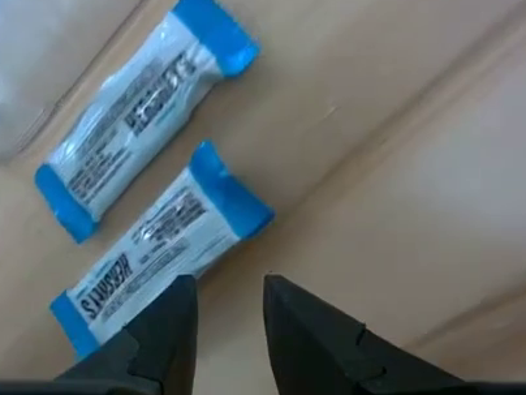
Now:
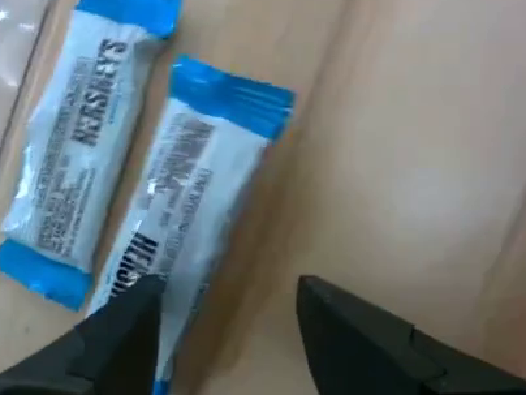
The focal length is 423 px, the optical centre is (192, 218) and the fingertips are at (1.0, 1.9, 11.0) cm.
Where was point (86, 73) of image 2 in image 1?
[156, 74]
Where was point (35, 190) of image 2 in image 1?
[82, 145]
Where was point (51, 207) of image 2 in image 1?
[87, 163]
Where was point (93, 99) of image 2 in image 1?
[151, 99]
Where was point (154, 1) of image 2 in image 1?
[236, 37]
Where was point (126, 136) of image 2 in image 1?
[162, 142]
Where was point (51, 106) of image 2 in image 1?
[119, 86]
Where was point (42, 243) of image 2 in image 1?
[71, 185]
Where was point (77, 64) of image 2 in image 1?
[152, 63]
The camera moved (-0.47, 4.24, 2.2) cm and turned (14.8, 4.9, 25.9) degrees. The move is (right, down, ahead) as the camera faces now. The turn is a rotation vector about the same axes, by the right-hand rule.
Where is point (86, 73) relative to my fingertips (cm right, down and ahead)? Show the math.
Match in image 1: (156, 74)
Lens distortion: small
With the camera's turn undone = (156, 74) rotated by (-14.8, -4.9, -25.9) degrees = (89, 220)
Disparity in y = 220 - 73 = 147 px
Pixels from centre = 220 - 218 = 2 px
Depth = (focal length * move down - pixels from centre * move ahead) / disparity = (423 * 4.24 - 2 * 2.2) / 147 = (1793.52 - 4.4) / 147 = 1789.12 / 147 = 12.2 cm
Right of the camera = (x - centre x) * depth / focal length = (86 - 192) * 12.2 / 423 = -3.1 cm
Down from the camera = (y - centre y) * depth / focal length = (73 - 218) * 12.2 / 423 = -4.2 cm
Offset = (right, down, depth) - fingertips = (-3.1, -4.2, 12.2) - (1.0, 1.9, 11.0) = (-4.1, -6.1, 1.2) cm
Between the fingers? no
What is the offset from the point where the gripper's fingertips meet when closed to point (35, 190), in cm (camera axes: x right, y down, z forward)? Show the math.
Match in image 1: (82, 145)
Lens distortion: small
With the camera's turn undone = (82, 145) rotated by (-14.8, -4.9, -25.9) degrees = (46, 316)
Disparity in y = 316 - 190 = 126 px
Pixels from centre = 316 - 218 = 98 px
Depth = (focal length * move down - pixels from centre * move ahead) / disparity = (423 * 4.24 - 98 * 2.2) / 126 = (1793.52 - 215.6) / 126 = 1577.92 / 126 = 12.5 cm
Right of the camera = (x - centre x) * depth / focal length = (35 - 192) * 12.5 / 423 = -4.6 cm
Down from the camera = (y - centre y) * depth / focal length = (190 - 218) * 12.5 / 423 = -0.8 cm
Offset = (right, down, depth) - fingertips = (-4.6, -0.8, 12.5) - (1.0, 1.9, 11.0) = (-5.6, -2.7, 1.5) cm
Between the fingers? no
